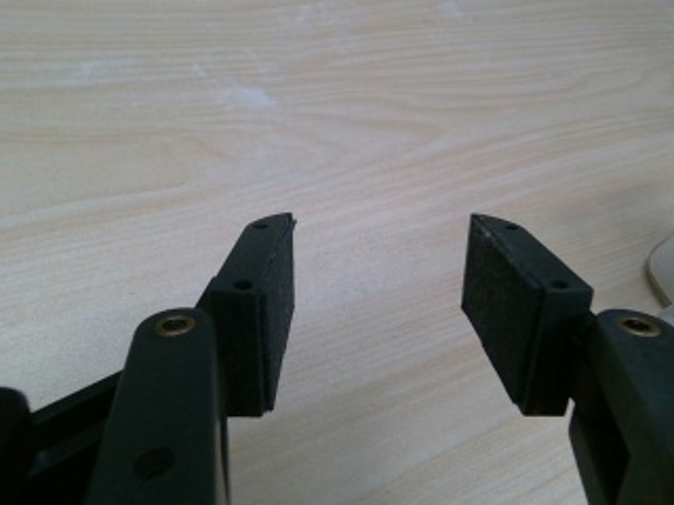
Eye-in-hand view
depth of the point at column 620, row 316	0.074 m
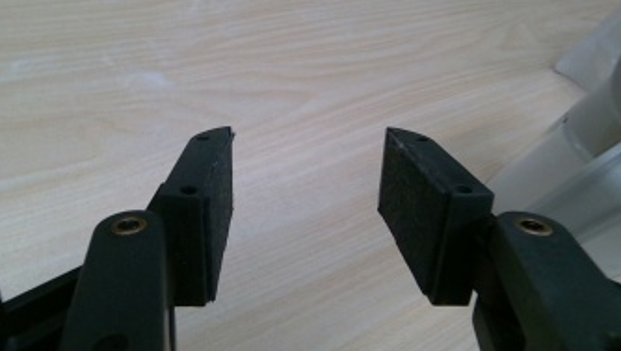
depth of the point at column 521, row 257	0.069 m
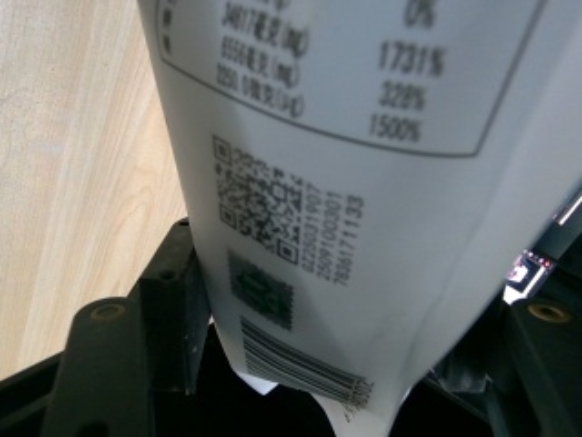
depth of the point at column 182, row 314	0.075 m
